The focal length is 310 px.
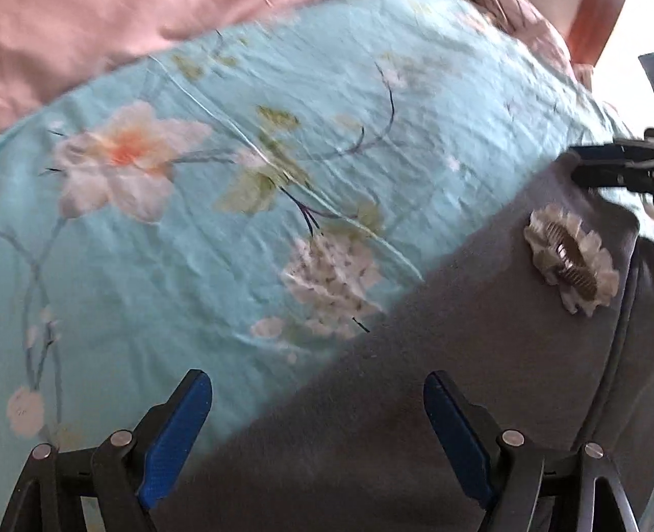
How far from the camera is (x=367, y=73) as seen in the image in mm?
242

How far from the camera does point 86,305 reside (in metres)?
0.136

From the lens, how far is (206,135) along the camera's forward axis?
19.3 cm

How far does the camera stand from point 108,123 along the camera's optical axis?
183 millimetres

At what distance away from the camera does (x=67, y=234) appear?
0.485ft

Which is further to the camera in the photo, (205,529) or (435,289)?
(435,289)

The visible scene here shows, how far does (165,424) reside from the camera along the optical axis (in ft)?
0.238

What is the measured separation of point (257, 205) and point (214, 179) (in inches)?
1.35

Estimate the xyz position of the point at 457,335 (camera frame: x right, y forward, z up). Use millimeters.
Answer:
(68, 151, -35)

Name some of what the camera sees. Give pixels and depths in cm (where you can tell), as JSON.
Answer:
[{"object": "wooden bedpost", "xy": [600, 12]}, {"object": "white fabric flower", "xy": [572, 265]}, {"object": "turquoise floral bedsheet", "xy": [171, 232], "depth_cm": 16.2}]

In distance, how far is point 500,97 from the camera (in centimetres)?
25.4

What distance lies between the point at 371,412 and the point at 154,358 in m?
0.108

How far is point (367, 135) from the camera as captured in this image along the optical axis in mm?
206

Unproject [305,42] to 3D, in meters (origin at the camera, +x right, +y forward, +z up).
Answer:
(-0.019, 0.258, 0.224)

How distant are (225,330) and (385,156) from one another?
0.146 metres

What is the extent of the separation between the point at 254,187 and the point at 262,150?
1.21 inches

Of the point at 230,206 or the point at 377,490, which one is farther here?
the point at 230,206
